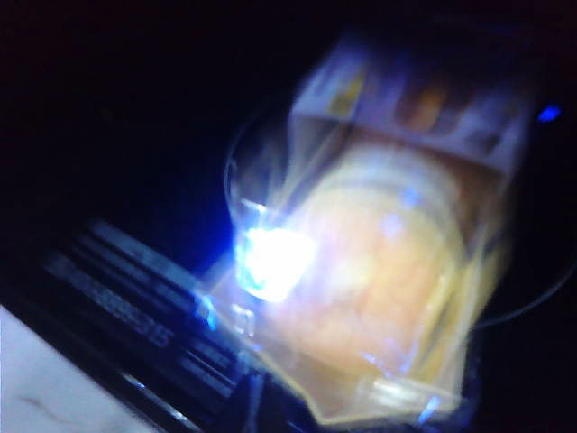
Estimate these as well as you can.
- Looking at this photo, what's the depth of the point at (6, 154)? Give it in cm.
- approximately 16.4 cm
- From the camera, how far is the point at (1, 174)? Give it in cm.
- approximately 16.3 cm
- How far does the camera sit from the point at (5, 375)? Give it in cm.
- approximately 16.8 cm
